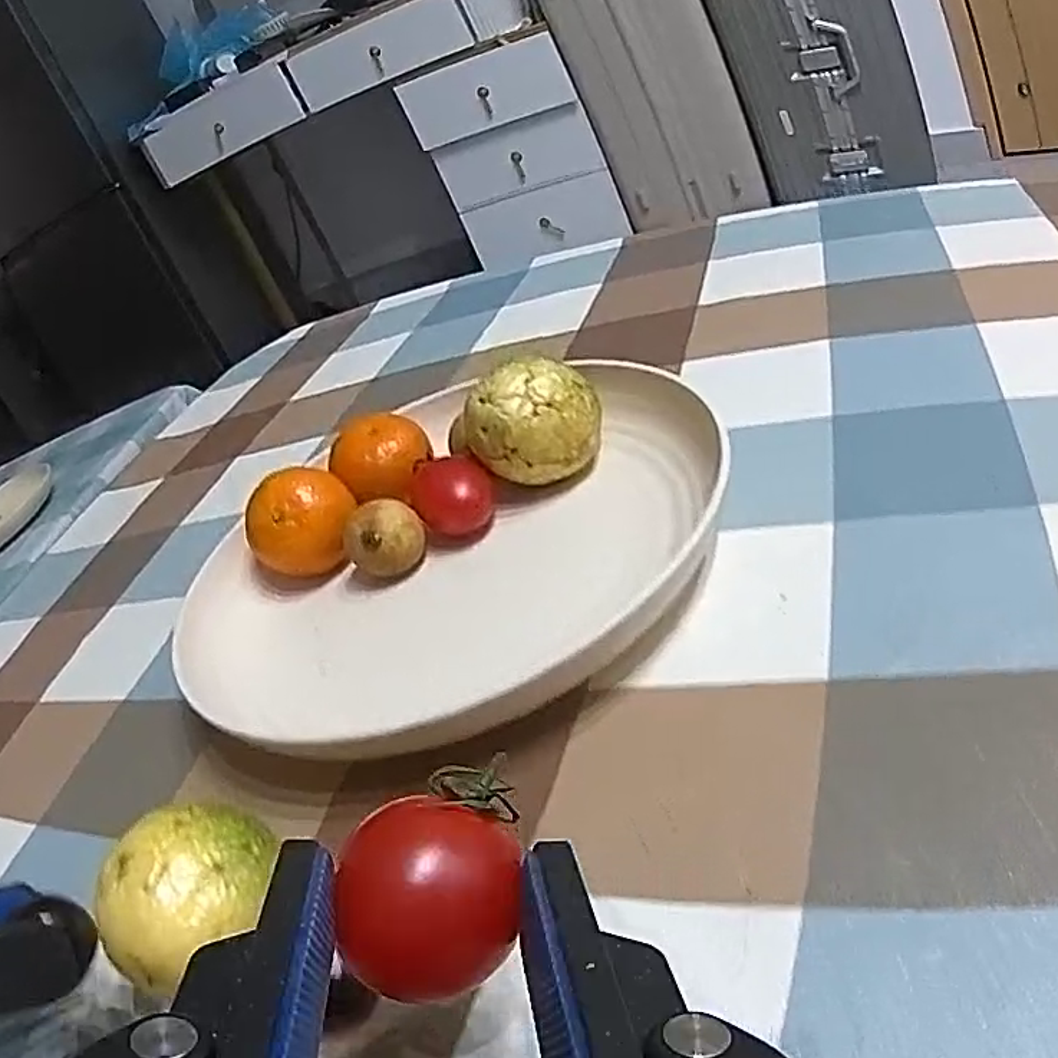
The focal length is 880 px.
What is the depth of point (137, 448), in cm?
100.7
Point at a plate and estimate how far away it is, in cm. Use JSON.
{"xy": [19, 497], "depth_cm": 97.6}
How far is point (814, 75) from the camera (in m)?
1.26
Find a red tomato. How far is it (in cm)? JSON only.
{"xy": [425, 879], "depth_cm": 11.9}
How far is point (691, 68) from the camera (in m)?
1.35
